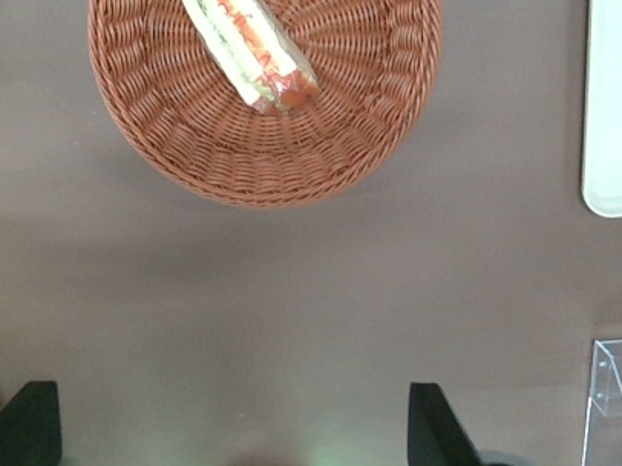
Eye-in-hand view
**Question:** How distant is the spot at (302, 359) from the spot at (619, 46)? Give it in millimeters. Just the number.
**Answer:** 446

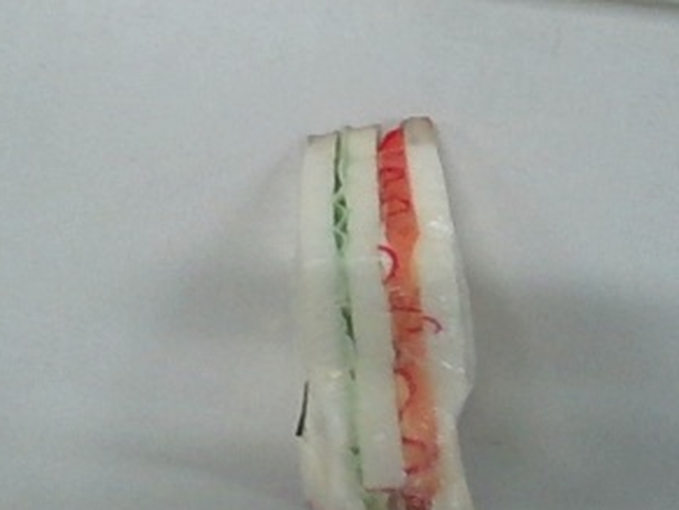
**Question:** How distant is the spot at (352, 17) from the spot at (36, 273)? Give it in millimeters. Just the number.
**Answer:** 153

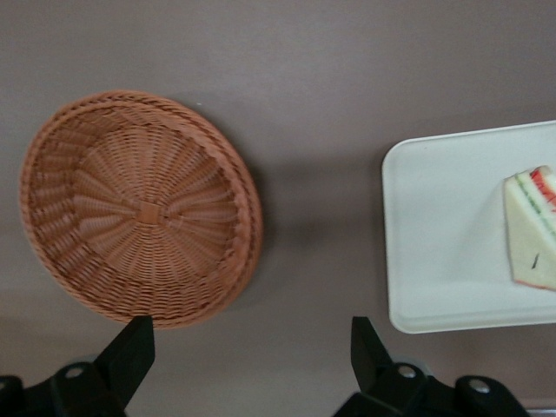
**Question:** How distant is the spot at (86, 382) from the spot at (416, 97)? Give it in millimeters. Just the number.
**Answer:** 400

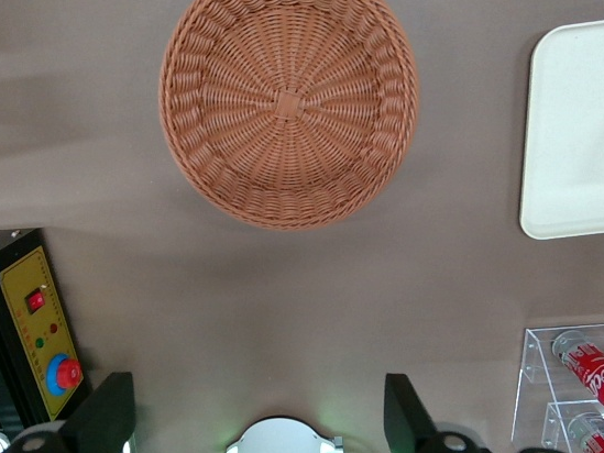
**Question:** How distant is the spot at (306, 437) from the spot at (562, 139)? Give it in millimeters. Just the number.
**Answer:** 573

